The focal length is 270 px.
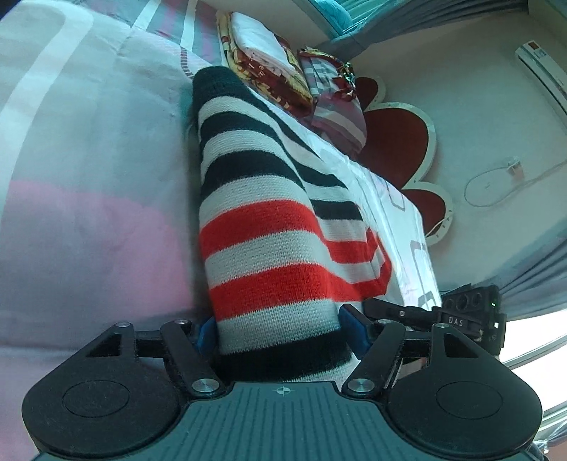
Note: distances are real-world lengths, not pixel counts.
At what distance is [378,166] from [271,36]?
110.6cm

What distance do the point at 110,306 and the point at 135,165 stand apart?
0.092 metres

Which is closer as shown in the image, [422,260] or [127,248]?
[127,248]

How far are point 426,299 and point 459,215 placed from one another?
1009 mm

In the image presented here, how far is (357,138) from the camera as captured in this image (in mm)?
1473

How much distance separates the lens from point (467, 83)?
132.3cm

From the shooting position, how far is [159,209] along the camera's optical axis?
0.514 feet

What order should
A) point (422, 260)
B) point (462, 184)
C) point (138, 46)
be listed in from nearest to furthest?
point (138, 46) < point (422, 260) < point (462, 184)

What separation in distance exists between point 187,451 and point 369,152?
195.4 centimetres

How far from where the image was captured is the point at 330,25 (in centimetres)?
139.4

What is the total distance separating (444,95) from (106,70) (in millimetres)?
2090

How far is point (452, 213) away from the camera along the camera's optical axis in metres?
1.394

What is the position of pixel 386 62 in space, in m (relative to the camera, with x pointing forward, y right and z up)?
(1.676, 0.848, 1.516)

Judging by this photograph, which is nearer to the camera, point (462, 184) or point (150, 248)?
point (150, 248)

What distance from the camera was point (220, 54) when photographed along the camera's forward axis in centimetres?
92.9

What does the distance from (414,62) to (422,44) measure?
0.207 meters

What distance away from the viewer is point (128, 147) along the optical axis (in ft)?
0.485

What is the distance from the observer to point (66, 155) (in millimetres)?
109

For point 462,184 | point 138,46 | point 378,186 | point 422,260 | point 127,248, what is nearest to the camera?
point 127,248

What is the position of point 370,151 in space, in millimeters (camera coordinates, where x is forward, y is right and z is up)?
(1742, 622, 684)

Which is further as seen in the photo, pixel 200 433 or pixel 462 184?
pixel 462 184

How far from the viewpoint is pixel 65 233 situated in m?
0.102

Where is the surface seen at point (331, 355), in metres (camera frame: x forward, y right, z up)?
(0.130, 0.025, -0.057)
